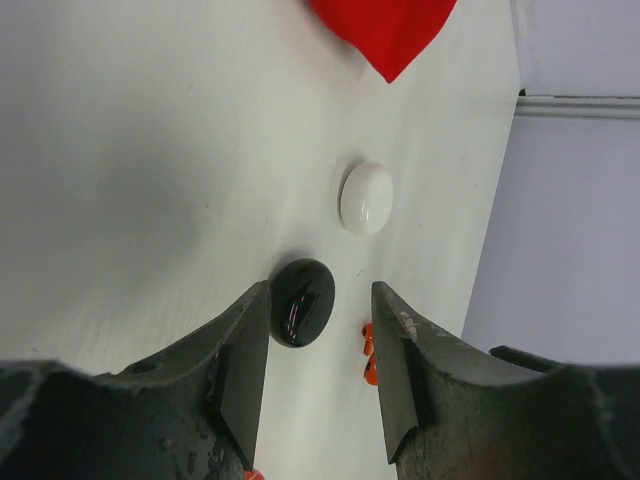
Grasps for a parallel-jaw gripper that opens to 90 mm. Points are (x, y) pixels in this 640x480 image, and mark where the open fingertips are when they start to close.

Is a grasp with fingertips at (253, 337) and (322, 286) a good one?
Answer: Yes

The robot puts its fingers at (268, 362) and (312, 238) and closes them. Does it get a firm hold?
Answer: Yes

